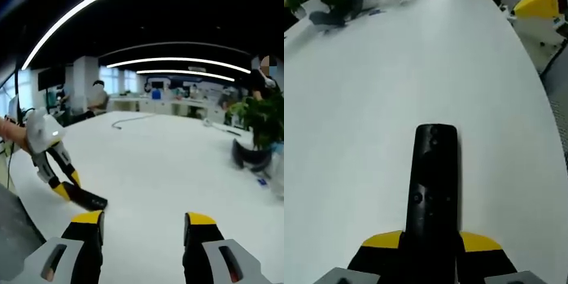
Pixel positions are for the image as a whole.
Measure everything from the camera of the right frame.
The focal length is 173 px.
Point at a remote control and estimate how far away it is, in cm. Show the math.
Location: (432, 206)
Edge pixels: (406, 214), (456, 216)
Span in pixels = √((456 - 406)² + (216 - 214)²) = 50 px
True span ≈ 3.4 cm
Distance from the camera = focal length × true span / span in pixels = 173 × 3.4 / 50 = 11.8 cm
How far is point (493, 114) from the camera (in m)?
0.17
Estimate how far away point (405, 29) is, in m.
0.28
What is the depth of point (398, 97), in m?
0.19
